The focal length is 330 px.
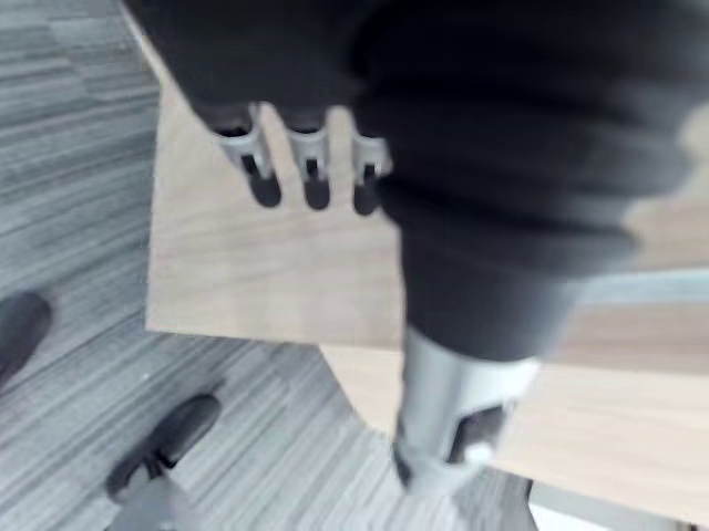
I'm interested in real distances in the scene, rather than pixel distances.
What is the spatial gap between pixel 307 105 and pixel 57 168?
0.626m

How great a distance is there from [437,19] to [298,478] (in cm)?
86.6

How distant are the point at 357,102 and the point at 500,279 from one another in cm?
4.5

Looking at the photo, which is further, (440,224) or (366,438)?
(366,438)

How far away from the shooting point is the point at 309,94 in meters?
0.076

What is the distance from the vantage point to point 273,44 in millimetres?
63

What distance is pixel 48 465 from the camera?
467 mm

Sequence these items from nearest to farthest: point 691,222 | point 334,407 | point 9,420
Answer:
point 691,222 < point 9,420 < point 334,407

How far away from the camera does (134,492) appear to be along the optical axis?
501 mm

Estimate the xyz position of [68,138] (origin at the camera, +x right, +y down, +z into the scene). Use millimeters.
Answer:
(-454, -207, 516)

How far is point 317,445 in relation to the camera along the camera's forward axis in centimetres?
79.0

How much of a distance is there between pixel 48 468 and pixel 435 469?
61.9 cm

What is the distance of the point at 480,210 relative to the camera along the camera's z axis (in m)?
0.058

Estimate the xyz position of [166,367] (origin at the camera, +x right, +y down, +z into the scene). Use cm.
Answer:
(-34.2, 16.5, 58.5)

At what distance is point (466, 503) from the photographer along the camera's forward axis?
1230 millimetres

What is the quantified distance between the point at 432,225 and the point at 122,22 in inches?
31.31

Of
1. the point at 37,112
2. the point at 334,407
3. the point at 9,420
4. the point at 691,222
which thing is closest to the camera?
the point at 691,222

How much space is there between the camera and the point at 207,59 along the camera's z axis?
0.066m

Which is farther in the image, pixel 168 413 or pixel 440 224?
pixel 168 413

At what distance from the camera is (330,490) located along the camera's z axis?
0.803m

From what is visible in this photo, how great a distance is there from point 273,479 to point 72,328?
47.3cm

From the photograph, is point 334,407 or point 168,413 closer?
point 168,413

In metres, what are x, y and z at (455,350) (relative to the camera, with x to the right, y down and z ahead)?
(0.021, 0.018, 0.076)
